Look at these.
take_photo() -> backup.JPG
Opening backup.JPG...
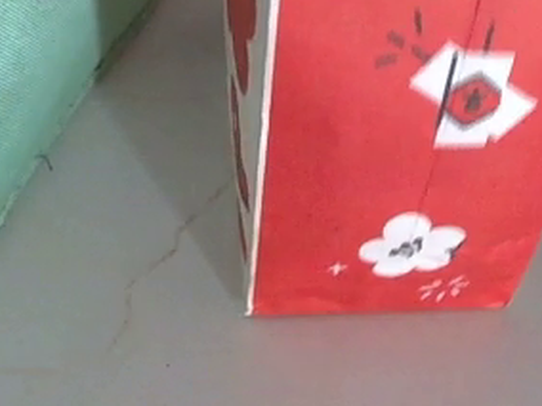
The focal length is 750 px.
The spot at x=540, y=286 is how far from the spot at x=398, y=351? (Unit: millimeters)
73 millimetres

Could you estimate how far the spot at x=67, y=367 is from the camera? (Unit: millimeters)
Approximately 295 millimetres.

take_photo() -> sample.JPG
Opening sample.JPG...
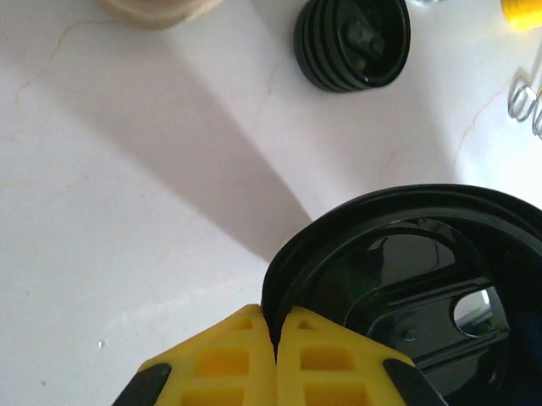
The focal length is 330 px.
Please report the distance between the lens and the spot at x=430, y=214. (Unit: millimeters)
Roughly 79 millimetres.

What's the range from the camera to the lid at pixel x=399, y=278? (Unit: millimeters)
Somewhere near 101 millimetres.

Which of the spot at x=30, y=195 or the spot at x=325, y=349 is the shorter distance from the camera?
It's the spot at x=325, y=349.

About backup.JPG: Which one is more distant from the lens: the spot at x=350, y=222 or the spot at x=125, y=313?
The farther one is the spot at x=125, y=313.

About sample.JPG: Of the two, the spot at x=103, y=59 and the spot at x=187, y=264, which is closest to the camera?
It's the spot at x=103, y=59.

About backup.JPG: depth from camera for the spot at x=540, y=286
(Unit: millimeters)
It's roughly 329 millimetres from the lens.

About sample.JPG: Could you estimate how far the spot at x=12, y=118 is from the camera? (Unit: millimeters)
227 millimetres.

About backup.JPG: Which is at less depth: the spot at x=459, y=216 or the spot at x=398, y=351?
Looks like the spot at x=459, y=216.

